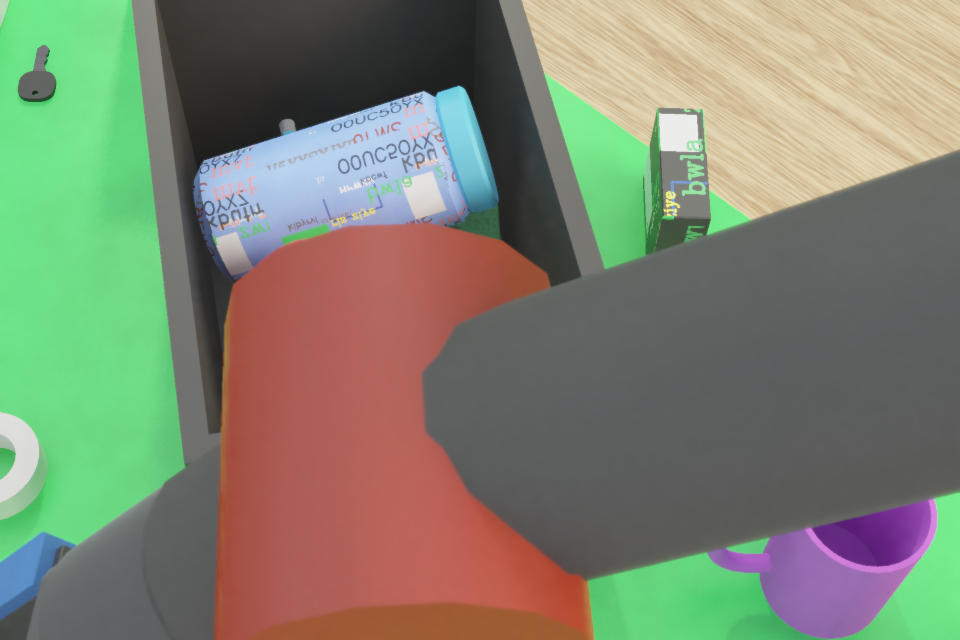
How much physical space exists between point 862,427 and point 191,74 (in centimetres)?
58.8

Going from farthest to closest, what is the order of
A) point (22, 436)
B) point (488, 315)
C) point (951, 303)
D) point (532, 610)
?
1. point (22, 436)
2. point (488, 315)
3. point (532, 610)
4. point (951, 303)

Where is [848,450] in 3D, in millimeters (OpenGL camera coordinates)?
(81, -29, -306)

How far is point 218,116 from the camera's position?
0.845m

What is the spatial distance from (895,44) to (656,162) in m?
1.425

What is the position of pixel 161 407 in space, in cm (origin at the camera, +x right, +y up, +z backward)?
(-18.1, -5.0, -79.7)

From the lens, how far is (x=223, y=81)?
2.690 feet

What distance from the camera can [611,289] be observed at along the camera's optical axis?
340mm

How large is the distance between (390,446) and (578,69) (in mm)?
1780

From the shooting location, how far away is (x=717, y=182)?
77.41 inches

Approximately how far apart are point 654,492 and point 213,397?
0.384 m

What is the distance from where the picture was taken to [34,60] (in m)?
0.930

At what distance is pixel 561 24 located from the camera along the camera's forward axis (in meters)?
2.116

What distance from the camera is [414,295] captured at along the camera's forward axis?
366mm

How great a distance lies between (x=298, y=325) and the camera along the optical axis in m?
0.368

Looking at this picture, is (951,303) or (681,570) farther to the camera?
(681,570)

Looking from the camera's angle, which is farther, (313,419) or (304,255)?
(304,255)
